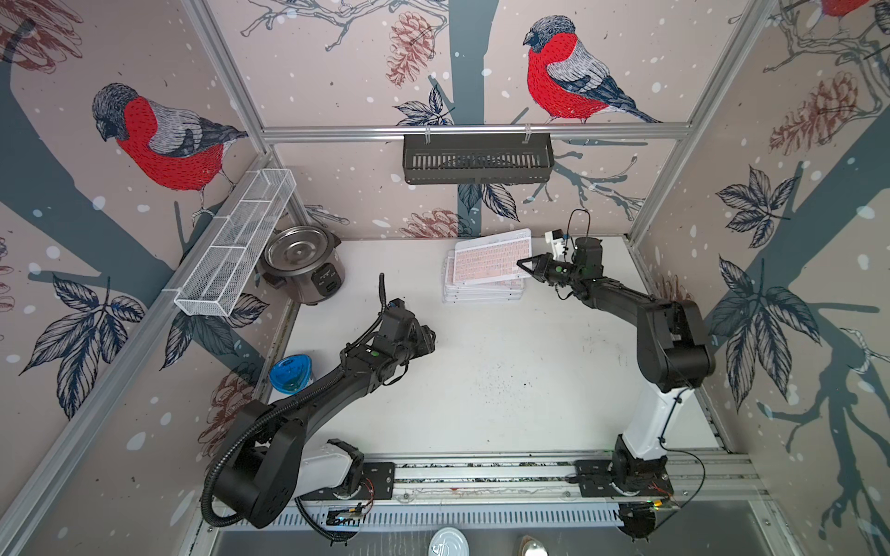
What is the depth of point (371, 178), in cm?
109.1
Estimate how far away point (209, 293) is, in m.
0.702
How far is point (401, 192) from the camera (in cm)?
113.9
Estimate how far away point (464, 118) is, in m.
0.959
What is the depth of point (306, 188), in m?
1.108
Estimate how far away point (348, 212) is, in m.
1.191
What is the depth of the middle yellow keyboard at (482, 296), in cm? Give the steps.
True size ~ 24.8 cm
Opposite edges: (443, 299), (522, 294)
Size in the image = sqrt((522 - 443)**2 + (299 - 294)**2) = 79 px
Focal length ~ 340 px
Distance = focal length * true size / size in the image = 340 * 24.8 / 79 = 106.7 cm
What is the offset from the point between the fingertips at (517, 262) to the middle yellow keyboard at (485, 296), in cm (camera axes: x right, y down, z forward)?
-8.0, 10.5, 11.3
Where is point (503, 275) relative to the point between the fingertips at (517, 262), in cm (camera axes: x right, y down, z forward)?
-3.6, 3.7, 1.8
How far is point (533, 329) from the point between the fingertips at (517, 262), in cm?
21.4
